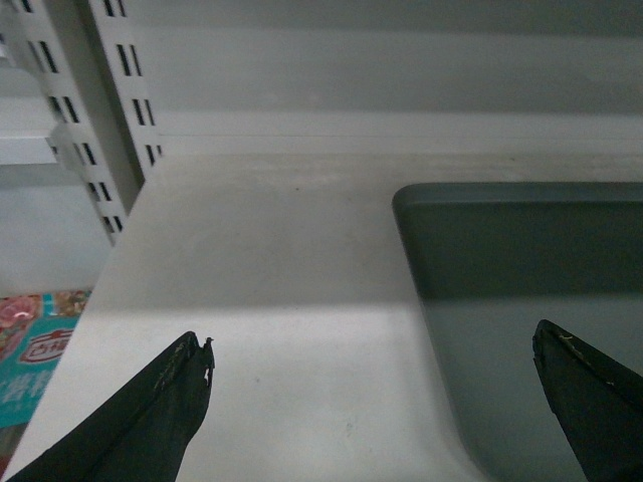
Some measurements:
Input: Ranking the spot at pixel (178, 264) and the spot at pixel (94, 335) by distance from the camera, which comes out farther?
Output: As for the spot at pixel (178, 264) and the spot at pixel (94, 335), the farther away is the spot at pixel (178, 264).
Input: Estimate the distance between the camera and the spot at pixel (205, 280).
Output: The spot at pixel (205, 280) appears at a camera distance of 300 mm.
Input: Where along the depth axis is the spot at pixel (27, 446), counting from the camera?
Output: The depth of the spot at pixel (27, 446) is 212 mm.
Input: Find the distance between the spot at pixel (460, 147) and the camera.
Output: From the lens, the spot at pixel (460, 147) is about 446 mm away.
